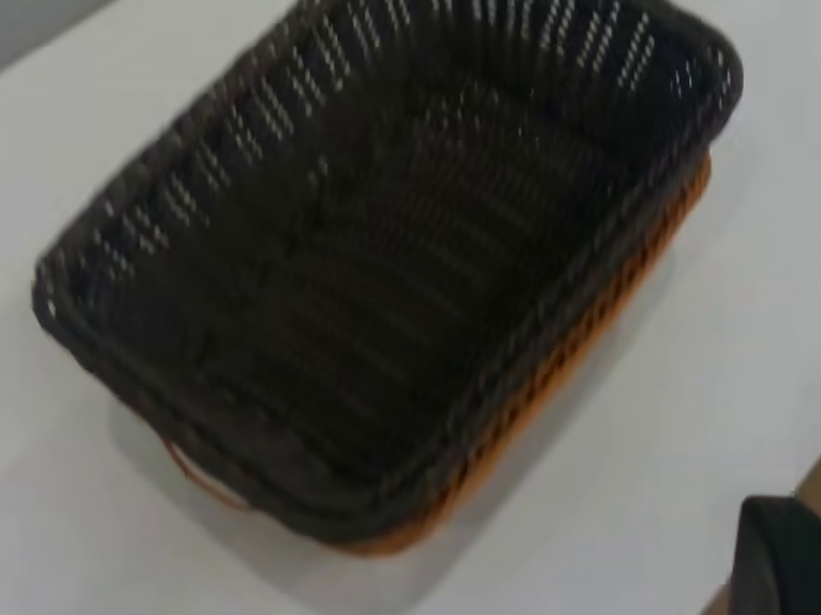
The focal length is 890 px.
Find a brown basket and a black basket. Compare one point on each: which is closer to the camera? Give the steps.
Brown basket: pixel (488, 446), depth: about 39.6 cm
Black basket: pixel (395, 249), depth: about 52.4 cm
Comparison: 39.6 < 52.4
Closer: brown basket
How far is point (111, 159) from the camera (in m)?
0.572
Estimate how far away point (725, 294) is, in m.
0.532
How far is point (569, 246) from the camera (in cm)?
52.8
